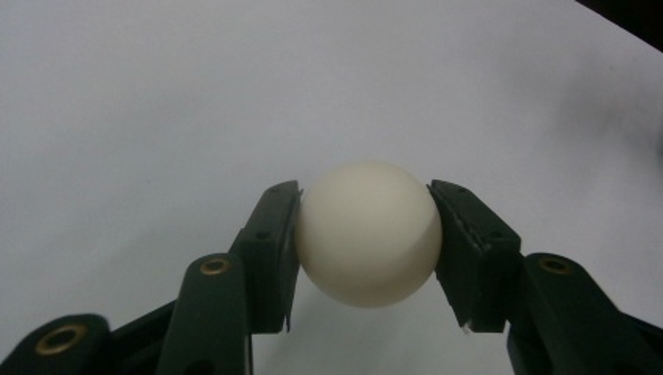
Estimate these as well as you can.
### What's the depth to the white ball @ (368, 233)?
Approx. 7.0 centimeters.

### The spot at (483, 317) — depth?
Approx. 6.5 centimeters.

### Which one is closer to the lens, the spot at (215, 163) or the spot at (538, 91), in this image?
The spot at (215, 163).

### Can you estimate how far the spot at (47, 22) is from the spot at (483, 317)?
Approx. 26.1 centimeters.

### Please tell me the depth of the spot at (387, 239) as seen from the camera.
Approx. 6.9 centimeters.

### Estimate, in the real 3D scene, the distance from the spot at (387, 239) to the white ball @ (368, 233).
Approx. 0.4 centimeters.

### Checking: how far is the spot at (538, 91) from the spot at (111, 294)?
Approx. 30.8 centimeters.

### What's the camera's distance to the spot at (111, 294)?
Approx. 13.5 centimeters.

